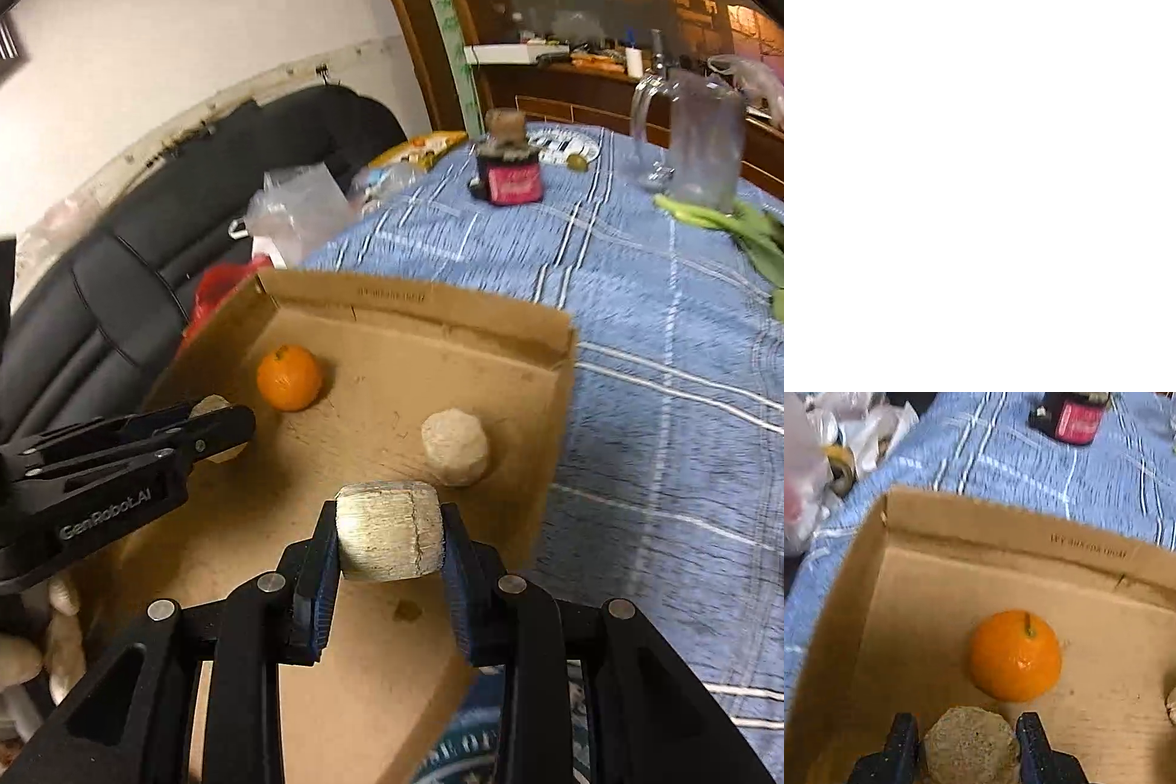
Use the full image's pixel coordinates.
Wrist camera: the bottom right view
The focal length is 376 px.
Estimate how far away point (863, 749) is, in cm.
13.1
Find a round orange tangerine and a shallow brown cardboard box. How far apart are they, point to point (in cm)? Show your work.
Round orange tangerine: pixel (1015, 656), depth ≈ 13.3 cm
Shallow brown cardboard box: pixel (1090, 581), depth ≈ 19.2 cm
Offset in the image plane ≈ 6.0 cm
Depth offset = 19.2 − 13.3 = 5.9 cm
Straight-line distance = √(offset in the image plane² + depth offset²) = √(6.0² + 5.9²) = 8.4 cm
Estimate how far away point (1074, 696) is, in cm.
15.9
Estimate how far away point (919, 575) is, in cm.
18.0
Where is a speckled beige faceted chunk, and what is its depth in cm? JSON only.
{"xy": [972, 756], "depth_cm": 10.6}
